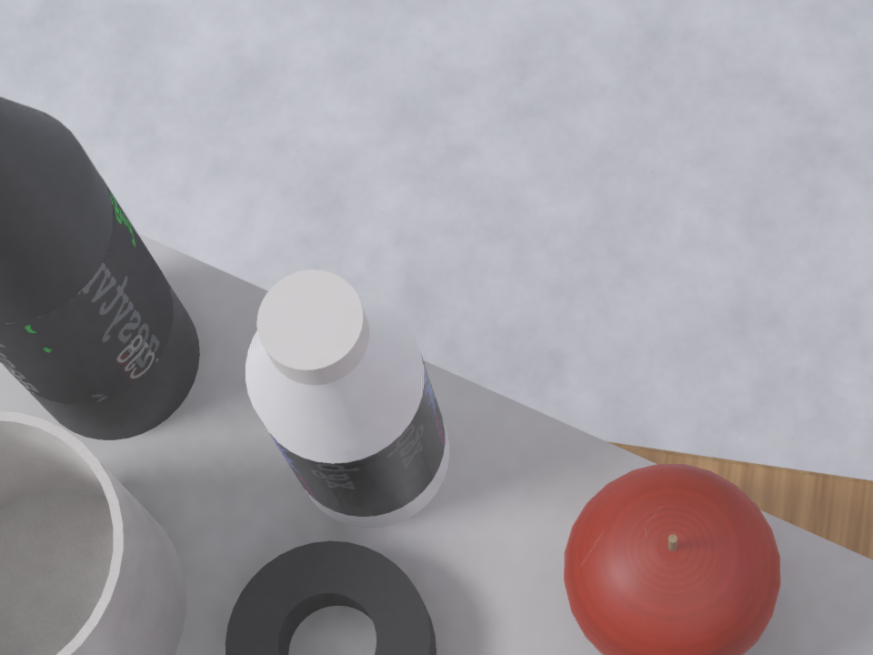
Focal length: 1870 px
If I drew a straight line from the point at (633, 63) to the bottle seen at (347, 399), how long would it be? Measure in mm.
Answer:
1152
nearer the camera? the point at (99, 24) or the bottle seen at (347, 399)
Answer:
bottle seen at (347, 399)
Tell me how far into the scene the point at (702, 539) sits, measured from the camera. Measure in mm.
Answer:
558
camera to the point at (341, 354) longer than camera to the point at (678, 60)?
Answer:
no
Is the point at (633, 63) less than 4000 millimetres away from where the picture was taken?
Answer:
yes
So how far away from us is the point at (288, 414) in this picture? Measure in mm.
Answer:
545
